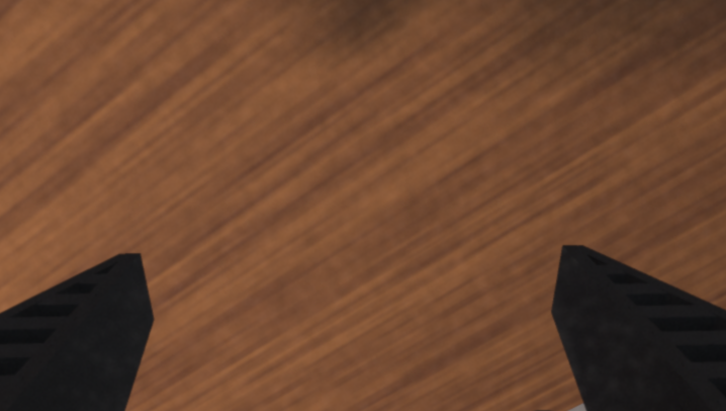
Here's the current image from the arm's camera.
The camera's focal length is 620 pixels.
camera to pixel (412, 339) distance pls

The camera is 9.3 inches from pixel (412, 339).

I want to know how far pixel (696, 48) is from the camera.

Looks like 7.6 inches.

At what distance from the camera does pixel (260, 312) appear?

Around 9.0 inches.

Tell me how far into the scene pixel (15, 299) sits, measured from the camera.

Around 8.7 inches.

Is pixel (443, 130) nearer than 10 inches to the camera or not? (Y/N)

Y

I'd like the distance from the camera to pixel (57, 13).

Maybe 7.0 inches.

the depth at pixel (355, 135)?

7.8 inches or so.

